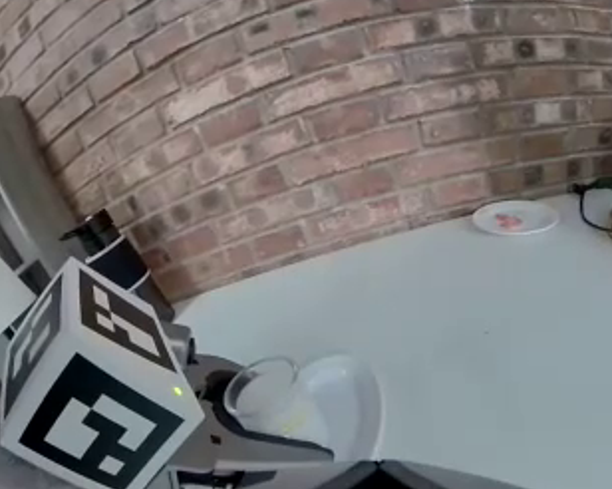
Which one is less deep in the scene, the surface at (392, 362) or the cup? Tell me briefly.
Closer: the cup

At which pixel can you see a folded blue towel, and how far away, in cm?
I'd need a view that shows the folded blue towel, and this one doesn't.

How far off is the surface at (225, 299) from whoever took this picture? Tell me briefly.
I'd estimate 60.2 cm.

